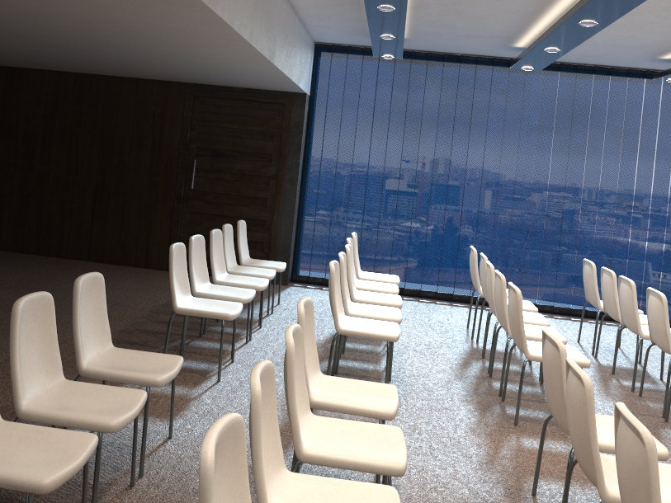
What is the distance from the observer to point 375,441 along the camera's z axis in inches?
127

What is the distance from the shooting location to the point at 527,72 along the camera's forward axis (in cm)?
897

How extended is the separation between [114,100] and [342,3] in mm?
3864

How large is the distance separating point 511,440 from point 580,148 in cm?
531

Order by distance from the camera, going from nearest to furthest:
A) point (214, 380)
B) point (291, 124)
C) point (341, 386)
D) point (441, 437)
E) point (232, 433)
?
point (232, 433)
point (341, 386)
point (441, 437)
point (214, 380)
point (291, 124)

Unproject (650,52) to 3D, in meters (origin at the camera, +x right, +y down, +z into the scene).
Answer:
(3.41, -2.16, 7.76)

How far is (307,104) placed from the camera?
30.1 ft

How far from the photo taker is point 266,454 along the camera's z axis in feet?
8.65

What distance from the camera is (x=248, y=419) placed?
458 centimetres

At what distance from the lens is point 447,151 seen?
9.19 meters

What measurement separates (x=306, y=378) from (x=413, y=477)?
35.9 inches

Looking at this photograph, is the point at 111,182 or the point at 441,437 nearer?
the point at 441,437

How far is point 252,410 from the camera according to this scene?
2347 millimetres

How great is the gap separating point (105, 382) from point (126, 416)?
1.07 m

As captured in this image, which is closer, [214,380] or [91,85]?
[214,380]

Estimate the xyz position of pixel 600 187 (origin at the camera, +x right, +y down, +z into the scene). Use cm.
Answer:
(327, -80, 906)

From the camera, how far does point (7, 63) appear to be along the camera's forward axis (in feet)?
28.9

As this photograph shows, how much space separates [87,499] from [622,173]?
299 inches

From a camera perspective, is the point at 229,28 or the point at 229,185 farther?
the point at 229,185

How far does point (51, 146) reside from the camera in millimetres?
9320

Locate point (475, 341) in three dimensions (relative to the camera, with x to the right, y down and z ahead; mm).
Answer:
(1377, 872, 7377)

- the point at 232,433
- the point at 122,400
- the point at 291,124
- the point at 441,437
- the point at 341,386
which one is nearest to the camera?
the point at 232,433

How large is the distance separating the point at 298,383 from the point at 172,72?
5645 millimetres
